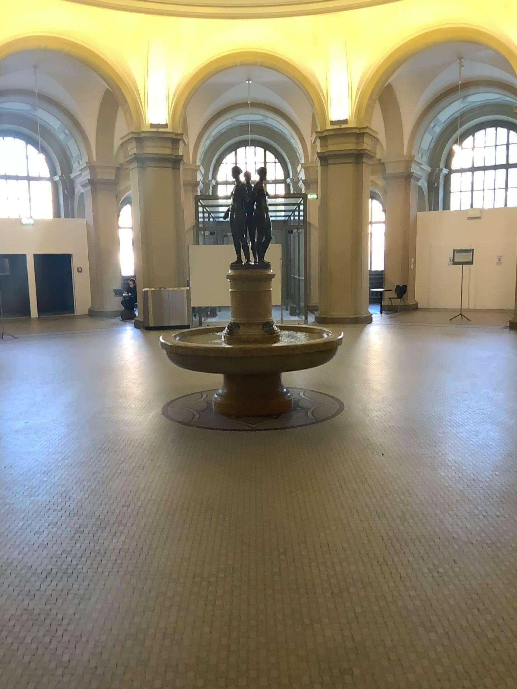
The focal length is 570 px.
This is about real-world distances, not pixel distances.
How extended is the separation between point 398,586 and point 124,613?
1281 mm

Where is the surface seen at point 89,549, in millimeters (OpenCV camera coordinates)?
(-924, 1164, 3137)

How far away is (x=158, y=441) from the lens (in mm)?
4980

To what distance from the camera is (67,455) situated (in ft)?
15.2

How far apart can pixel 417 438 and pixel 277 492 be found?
1569mm

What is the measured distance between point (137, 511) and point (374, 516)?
4.82 feet

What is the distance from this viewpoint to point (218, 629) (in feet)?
7.96

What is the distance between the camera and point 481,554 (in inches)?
119

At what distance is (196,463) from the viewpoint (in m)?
4.46

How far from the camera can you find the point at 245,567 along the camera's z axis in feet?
9.55

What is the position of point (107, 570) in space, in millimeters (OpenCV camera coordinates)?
(-763, 1192, 2916)

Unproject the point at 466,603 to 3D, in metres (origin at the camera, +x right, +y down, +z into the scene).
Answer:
(0.94, 1.20, 2.59)

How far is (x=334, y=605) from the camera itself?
2582 millimetres

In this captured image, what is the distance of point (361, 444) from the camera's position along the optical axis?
15.7ft

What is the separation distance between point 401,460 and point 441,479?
1.40 ft

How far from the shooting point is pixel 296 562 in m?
2.95
